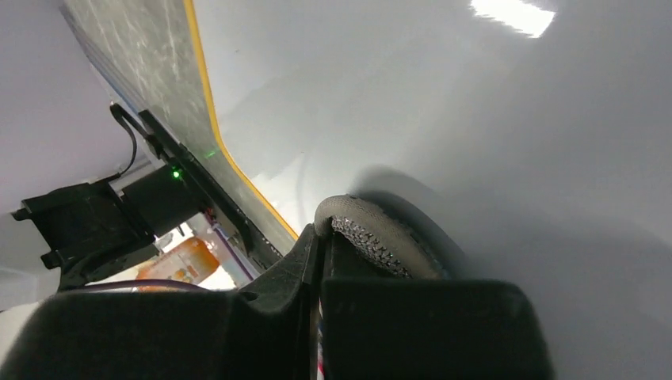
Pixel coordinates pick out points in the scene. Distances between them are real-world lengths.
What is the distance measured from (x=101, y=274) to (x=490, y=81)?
0.353 meters

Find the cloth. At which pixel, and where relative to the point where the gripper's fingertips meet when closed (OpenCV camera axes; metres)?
(372, 229), offset (0.016, -0.005, -0.037)

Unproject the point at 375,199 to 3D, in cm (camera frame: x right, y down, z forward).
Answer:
(1.2, 0.4, 12.2)

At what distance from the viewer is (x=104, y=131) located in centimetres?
58.1

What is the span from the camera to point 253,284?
8.2 centimetres

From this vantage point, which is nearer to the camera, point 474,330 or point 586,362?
point 474,330

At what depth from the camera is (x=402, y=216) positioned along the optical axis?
0.115 meters

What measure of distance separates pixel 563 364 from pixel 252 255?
12.35 inches

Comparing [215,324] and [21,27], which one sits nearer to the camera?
[215,324]

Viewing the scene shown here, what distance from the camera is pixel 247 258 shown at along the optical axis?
15.45 inches

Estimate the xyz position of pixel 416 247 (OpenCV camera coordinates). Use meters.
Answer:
(0.023, 0.018, 0.106)

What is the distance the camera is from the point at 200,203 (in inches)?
14.11

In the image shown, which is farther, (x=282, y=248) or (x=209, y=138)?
(x=282, y=248)

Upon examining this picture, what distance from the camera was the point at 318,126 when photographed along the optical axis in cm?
12.1

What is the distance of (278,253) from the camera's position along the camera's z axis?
0.296m

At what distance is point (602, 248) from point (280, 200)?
16.1 centimetres

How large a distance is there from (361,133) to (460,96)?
0.126 feet

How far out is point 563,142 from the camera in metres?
0.061
